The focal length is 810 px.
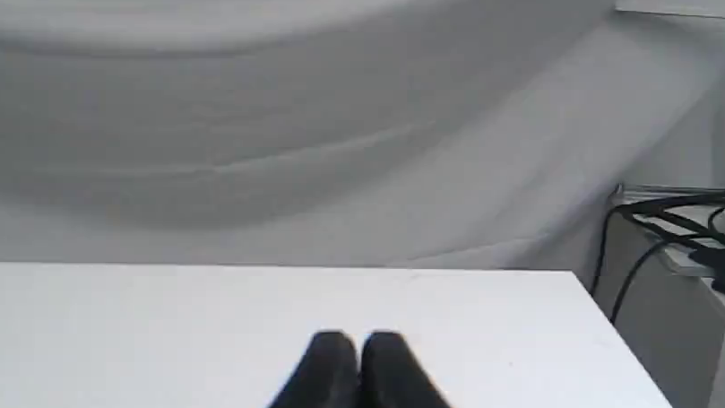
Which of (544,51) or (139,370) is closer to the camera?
(139,370)

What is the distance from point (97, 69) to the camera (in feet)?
2.311

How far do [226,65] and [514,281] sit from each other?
318 mm

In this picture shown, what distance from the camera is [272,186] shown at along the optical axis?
2.687 feet

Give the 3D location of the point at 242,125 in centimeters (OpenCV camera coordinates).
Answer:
(-11.4, -7.4, 77.4)

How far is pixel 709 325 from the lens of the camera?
99.3 cm

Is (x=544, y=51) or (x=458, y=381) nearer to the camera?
(x=458, y=381)

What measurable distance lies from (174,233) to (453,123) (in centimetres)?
30.8

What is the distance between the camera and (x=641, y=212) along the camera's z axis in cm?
107.4

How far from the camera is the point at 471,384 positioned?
54.5 cm

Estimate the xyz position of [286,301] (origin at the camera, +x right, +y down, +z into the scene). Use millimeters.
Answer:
(-59, 75, 629)

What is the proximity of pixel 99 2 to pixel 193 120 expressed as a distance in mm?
135

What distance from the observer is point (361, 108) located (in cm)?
80.4

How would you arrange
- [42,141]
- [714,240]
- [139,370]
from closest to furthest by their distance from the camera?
[139,370] < [42,141] < [714,240]

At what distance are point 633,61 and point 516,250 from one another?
0.797 feet

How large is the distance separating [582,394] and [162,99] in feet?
1.436

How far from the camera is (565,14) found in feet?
2.743

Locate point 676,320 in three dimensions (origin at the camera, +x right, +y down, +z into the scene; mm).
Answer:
(397, 147, 1042)

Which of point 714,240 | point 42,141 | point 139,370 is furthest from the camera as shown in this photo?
point 714,240

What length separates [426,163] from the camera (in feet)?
2.840

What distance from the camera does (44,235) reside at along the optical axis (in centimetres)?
77.9

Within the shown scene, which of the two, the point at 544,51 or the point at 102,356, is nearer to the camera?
the point at 102,356

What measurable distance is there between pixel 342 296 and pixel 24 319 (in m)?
0.232
